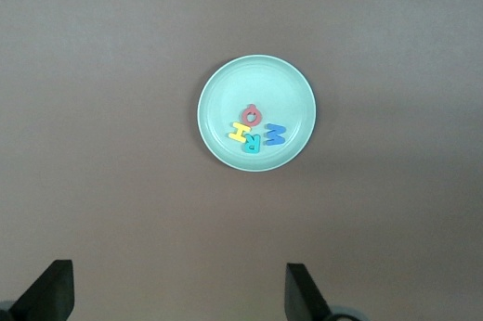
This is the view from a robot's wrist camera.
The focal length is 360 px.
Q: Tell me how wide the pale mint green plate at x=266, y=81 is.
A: 20.0 centimetres
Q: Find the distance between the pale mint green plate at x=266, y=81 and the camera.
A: 61.8 centimetres
